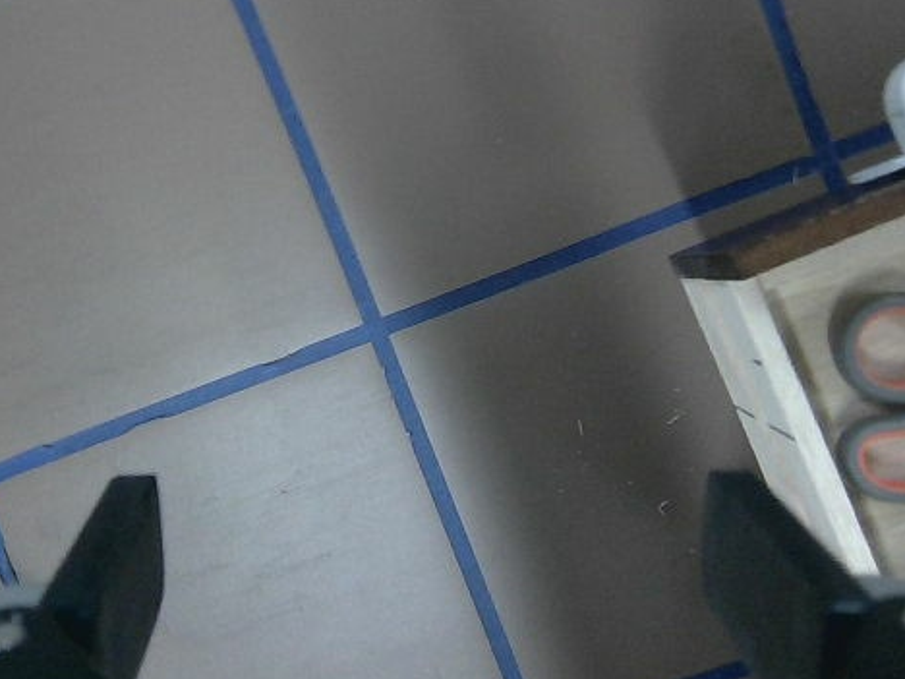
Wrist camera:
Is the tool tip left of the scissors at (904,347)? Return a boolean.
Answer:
True
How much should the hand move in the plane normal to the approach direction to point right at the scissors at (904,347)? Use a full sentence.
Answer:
The sideways and vertical offset from the gripper's axis to the scissors at (904,347) is 17.8 cm right and 2.6 cm down.
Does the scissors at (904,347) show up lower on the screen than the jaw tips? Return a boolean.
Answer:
False.
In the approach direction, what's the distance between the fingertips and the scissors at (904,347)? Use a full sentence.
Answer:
The remaining forward travel before the fingers are even with the scissors at (904,347) is 16.9 cm.
